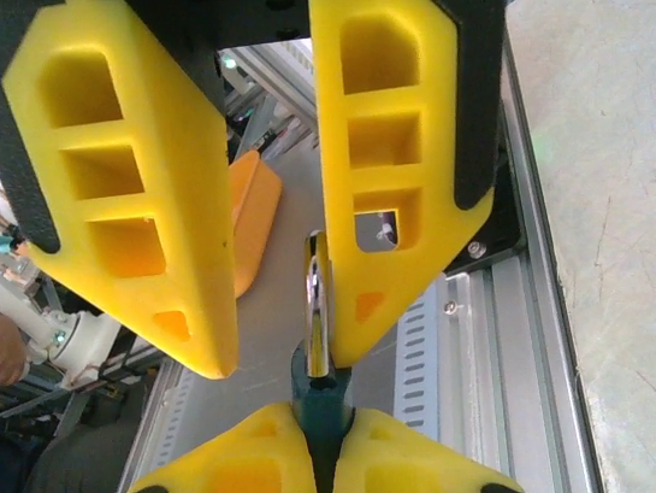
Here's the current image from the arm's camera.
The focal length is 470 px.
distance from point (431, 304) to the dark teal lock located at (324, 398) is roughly 0.323 m
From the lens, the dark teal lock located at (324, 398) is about 0.077 m away.
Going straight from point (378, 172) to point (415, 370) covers 0.315 m.
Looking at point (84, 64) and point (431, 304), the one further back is point (431, 304).
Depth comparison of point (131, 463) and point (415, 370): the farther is point (131, 463).
